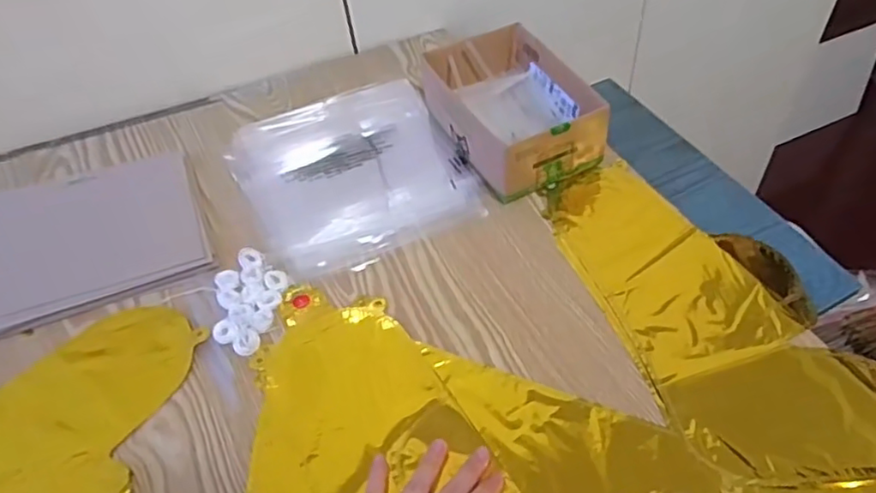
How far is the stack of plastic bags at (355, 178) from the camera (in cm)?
66.2
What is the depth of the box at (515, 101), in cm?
64.7
